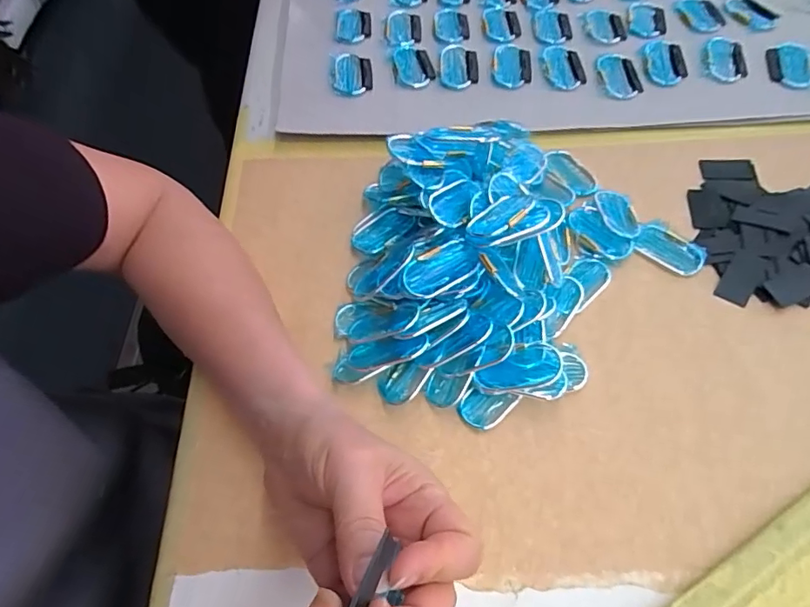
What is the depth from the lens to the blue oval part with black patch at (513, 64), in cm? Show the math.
Opposite edges: (511, 44), (511, 89)
True size parallel to the image plane ≈ 4.5 cm
Apparent size = 89 − 44 = 45 px
Focal length ≈ 500 px
Depth = focal length × true size ÷ apparent size = 500 × 4.5 ÷ 45 = 50.0 cm
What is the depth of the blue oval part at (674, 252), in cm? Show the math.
Opposite edges: (638, 231), (703, 267)
True size parallel to the image plane ≈ 6.0 cm
Apparent size = √((703 − 638)² + (267 − 231)²) = 74 px
Depth = focal length × true size ÷ apparent size = 500 × 6.0 ÷ 74 = 40.5 cm
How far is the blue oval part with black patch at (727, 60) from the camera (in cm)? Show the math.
Opposite edges: (724, 38), (724, 83)
True size parallel to the image plane ≈ 4.5 cm
Apparent size = 83 − 38 = 45 px
Depth = focal length × true size ÷ apparent size = 500 × 4.5 ÷ 45 = 50.0 cm
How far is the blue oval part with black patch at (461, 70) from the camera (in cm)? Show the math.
Opposite edges: (458, 45), (458, 90)
True size parallel to the image plane ≈ 4.5 cm
Apparent size = 90 − 45 = 45 px
Depth = focal length × true size ÷ apparent size = 500 × 4.5 ÷ 45 = 50.0 cm
